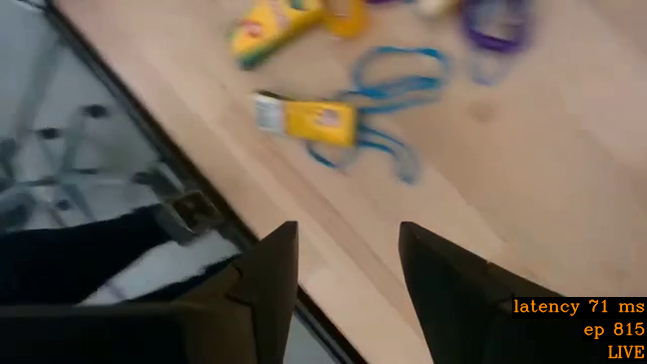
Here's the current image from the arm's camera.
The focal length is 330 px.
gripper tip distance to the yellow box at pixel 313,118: 7 in
